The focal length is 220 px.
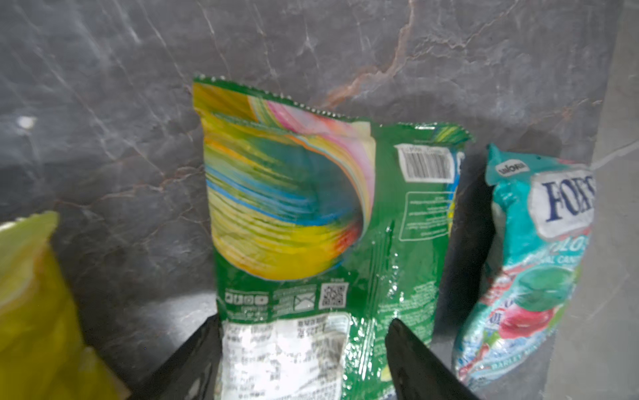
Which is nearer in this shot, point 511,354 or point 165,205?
point 165,205

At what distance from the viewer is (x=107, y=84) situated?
0.081 meters

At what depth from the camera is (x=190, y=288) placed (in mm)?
103

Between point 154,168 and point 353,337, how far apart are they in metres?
0.108

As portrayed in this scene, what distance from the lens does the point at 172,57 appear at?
3.40 inches

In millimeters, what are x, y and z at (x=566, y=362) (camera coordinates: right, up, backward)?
(327, -190, -280)

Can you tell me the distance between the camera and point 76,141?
0.081 meters

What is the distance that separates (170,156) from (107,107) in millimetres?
25

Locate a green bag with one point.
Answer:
(311, 208)

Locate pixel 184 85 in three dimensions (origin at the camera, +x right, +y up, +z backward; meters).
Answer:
(-0.048, 0.043, -0.089)

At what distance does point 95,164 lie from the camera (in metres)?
0.084

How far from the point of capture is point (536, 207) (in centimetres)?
12.0

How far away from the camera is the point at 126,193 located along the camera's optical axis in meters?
0.089

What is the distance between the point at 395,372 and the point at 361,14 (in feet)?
0.484

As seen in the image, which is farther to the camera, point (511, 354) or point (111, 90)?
point (511, 354)

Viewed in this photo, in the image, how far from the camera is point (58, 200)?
82 millimetres

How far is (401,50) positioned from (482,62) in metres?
0.062

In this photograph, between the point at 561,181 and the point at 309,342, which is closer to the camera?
the point at 309,342
